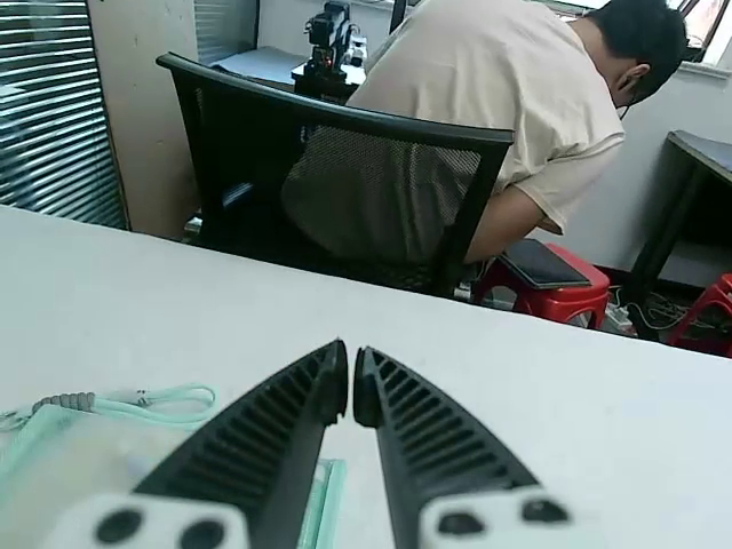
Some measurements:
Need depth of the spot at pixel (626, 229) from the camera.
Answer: 94.0 inches
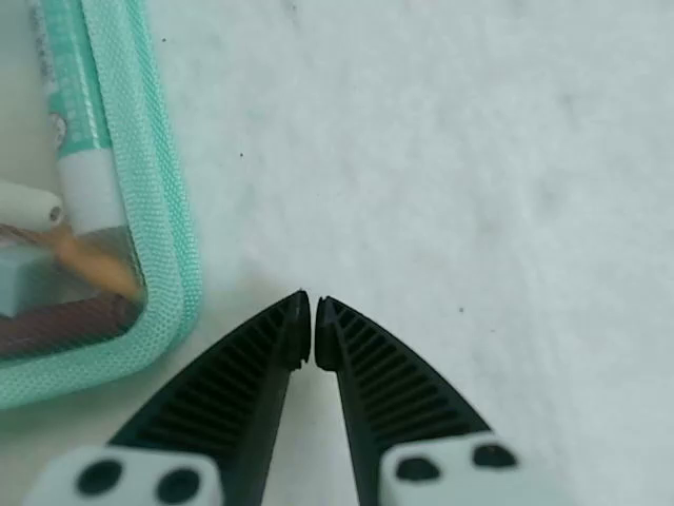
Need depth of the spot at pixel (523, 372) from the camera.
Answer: 6.3 inches
